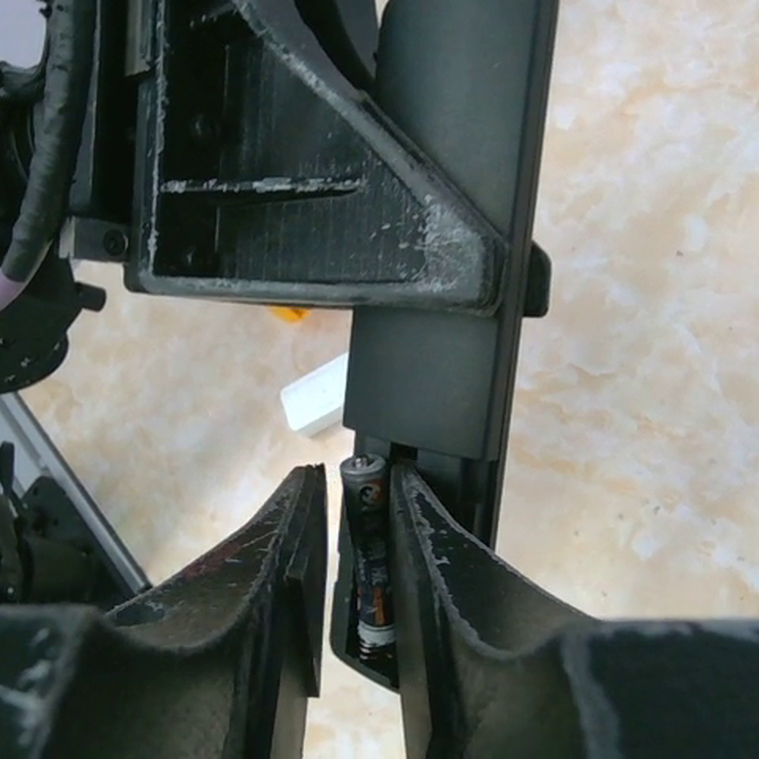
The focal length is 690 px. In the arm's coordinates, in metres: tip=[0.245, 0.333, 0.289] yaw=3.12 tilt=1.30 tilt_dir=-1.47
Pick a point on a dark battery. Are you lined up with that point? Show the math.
Dark battery: at (367, 546)
Spot straight below the gripper: (355, 478)
Error right in the picture ~ 0.001 m
Error up in the picture ~ -0.014 m
Picture right, in the arm's axes = (cos(yaw), sin(yaw)) = (cos(3.12), sin(3.12)) = (-1.000, 0.022)
Picture up, in the arm's axes = (-sin(yaw), cos(yaw)) = (-0.022, -1.000)
Move = error right * picture right + error up * picture up = 0.001 * (-1.000, 0.022) + (-0.014) * (-0.022, -1.000) = (-0.001, 0.014) m
Goal = tip + move = (0.245, 0.333) + (-0.001, 0.014) = (0.244, 0.347) m
Distance to move = sqrt((-0.001)**2 + 0.014**2) = 0.014 m
Lined up (within 0.02 m)? 0.014 < 0.02, so yes
